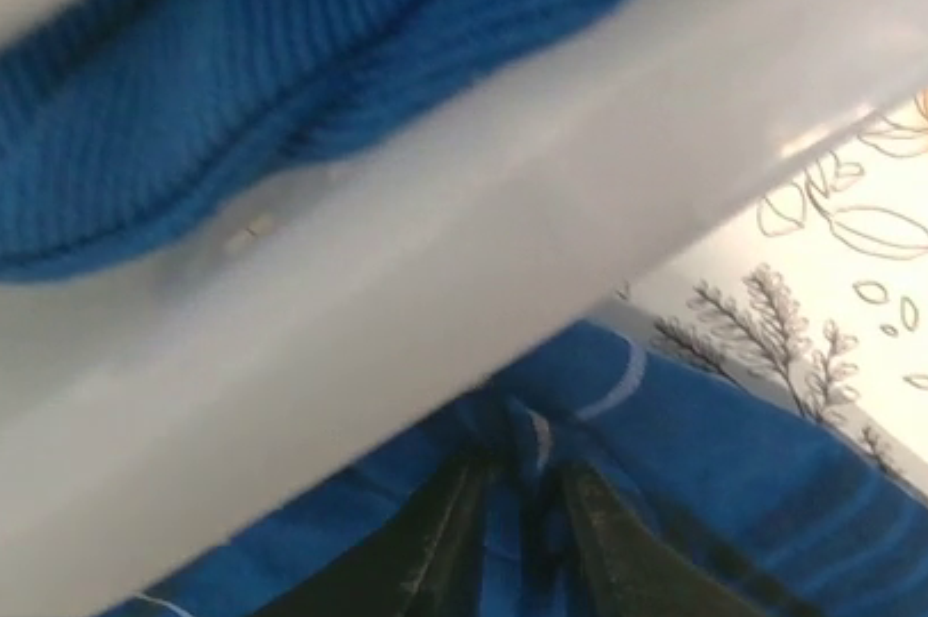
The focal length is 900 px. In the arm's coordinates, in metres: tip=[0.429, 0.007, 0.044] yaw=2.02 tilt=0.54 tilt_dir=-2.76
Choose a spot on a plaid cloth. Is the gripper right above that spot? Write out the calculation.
Plaid cloth: at (741, 483)
Spot straight below the gripper: (518, 446)
Gap right in the image ≈ 0.042 m
Gap up in the image ≈ -0.009 m
Image right, in the arm's axes = (cos(yaw), sin(yaw)) = (cos(2.02), sin(2.02)) = (-0.434, 0.901)
Image up, in the arm's axes = (-sin(yaw), cos(yaw)) = (-0.901, -0.434)
Move = gap right × image right + gap up × image up = 0.042 × (-0.434, 0.901) + (-0.009) × (-0.901, -0.434) = (-0.010, 0.042) m
New position = tip + move = (0.429, 0.007) + (-0.010, 0.042) = (0.419, 0.049) m
Distance to move = √((-0.010)² + 0.042²) = 0.043 m
Lined up (within 0.02 m)? 0.043 ≥ 0.02, so no
